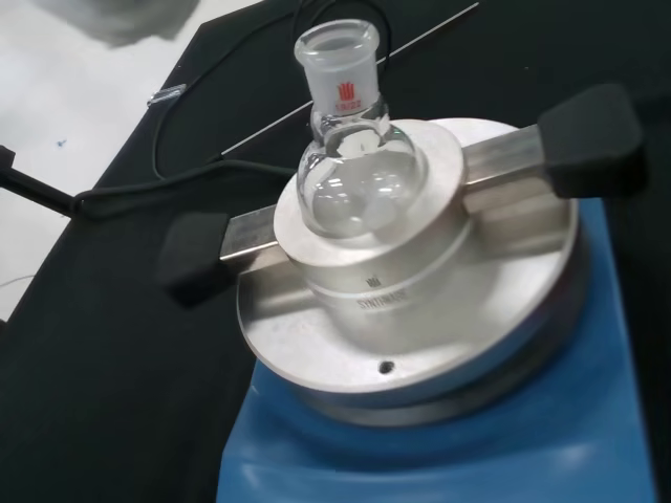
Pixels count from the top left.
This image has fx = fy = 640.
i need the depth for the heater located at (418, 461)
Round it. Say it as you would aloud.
twenty-three centimetres

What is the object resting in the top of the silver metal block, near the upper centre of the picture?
A clear glass round-bottom flask

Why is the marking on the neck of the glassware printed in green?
The marking on the neck is not green; it is red.

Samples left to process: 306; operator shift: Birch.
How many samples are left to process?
306 samples

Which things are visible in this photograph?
In view are a clear glass flask, a round silver metal block with two black-ended handles, a blue base, a dark cable and a thin metal rod on a black surface.

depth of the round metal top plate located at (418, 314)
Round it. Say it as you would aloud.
twenty-three centimetres

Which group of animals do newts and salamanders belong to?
Amphibians

